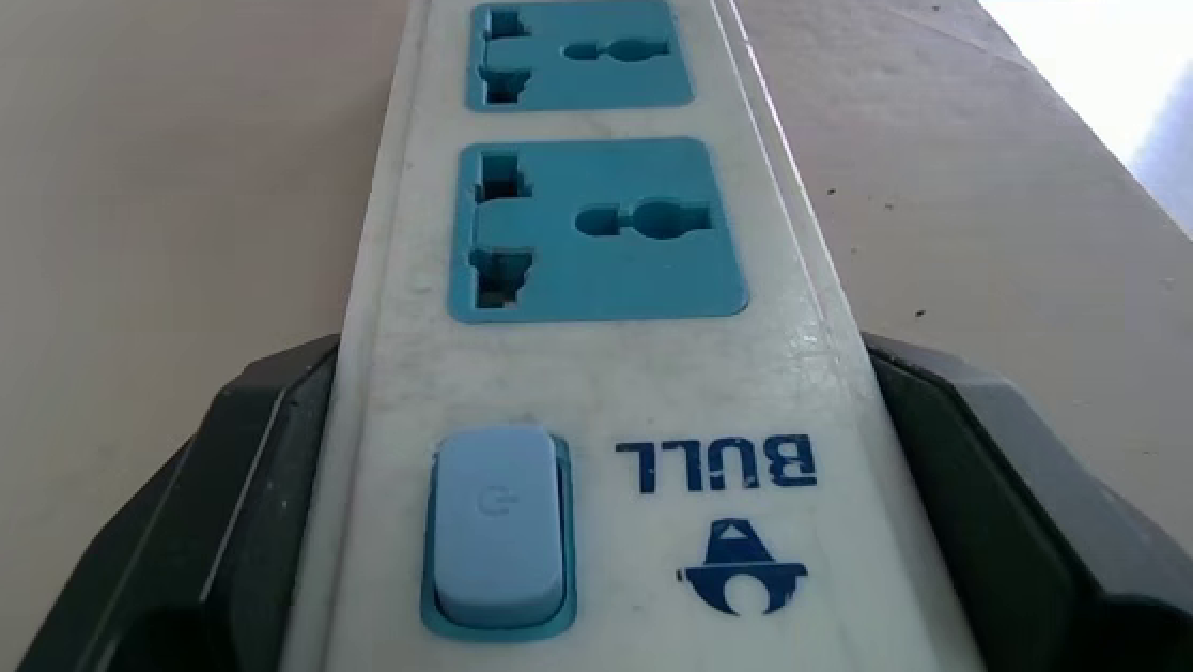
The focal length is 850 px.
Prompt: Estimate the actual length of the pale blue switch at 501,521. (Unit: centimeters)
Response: ~1.8 cm.

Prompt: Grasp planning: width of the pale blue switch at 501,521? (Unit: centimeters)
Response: ~1.1 cm.

